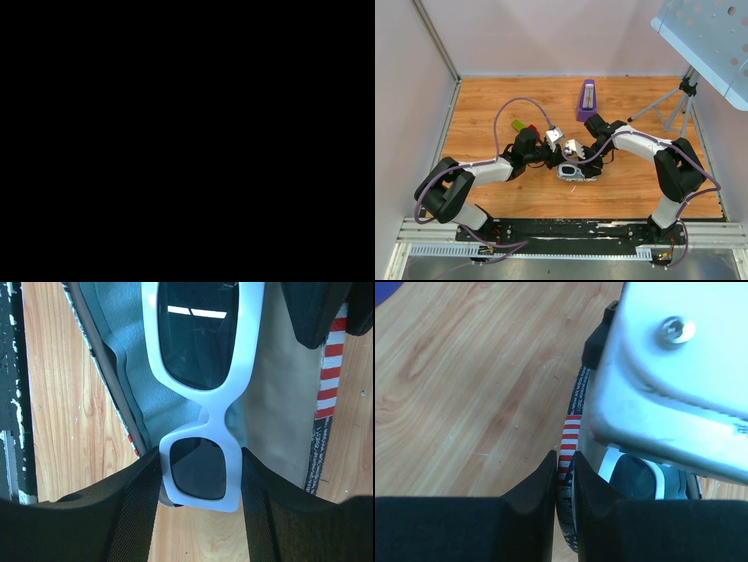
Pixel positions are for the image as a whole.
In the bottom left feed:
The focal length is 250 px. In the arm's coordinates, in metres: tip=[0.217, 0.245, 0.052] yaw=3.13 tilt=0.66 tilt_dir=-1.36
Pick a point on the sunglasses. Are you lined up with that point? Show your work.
Sunglasses: at (218, 411)
Where the gripper would land if it went straight down: (201, 453)
Gap right in the picture: about 0.015 m
Gap up in the picture: about 0.031 m
Picture right, in the arm's axes = (cos(yaw), sin(yaw)) = (cos(3.13), sin(3.13)) = (-1.000, 0.012)
Picture up, in the arm's axes = (-sin(yaw), cos(yaw)) = (-0.012, -1.000)
Move = gap right * picture right + gap up * picture up = 0.015 * (-1.000, 0.012) + 0.031 * (-0.012, -1.000) = (-0.015, -0.031) m
Target = tip + move = (0.217, 0.245) + (-0.015, -0.031) = (0.202, 0.214) m
Length of the move = sqrt((-0.015)^2 + (-0.031)^2) = 0.034 m
Lined up (within 0.02 m)? 0.034 >= 0.02, so no
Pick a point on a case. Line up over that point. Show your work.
Case: at (329, 369)
Where the gripper would land if it went straight down: (201, 453)
Gap right in the picture: about 0.052 m
Gap up in the picture: about 0.050 m
Picture right, in the arm's axes = (cos(yaw), sin(yaw)) = (cos(3.13), sin(3.13)) = (-1.000, 0.012)
Picture up, in the arm's axes = (-sin(yaw), cos(yaw)) = (-0.012, -1.000)
Move = gap right * picture right + gap up * picture up = 0.052 * (-1.000, 0.012) + 0.050 * (-0.012, -1.000) = (-0.053, -0.049) m
Target = tip + move = (0.217, 0.245) + (-0.053, -0.049) = (0.164, 0.196) m
Length of the move = sqrt((-0.053)^2 + (-0.049)^2) = 0.072 m
Lined up already (within 0.02 m)? 0.072 >= 0.02, so no
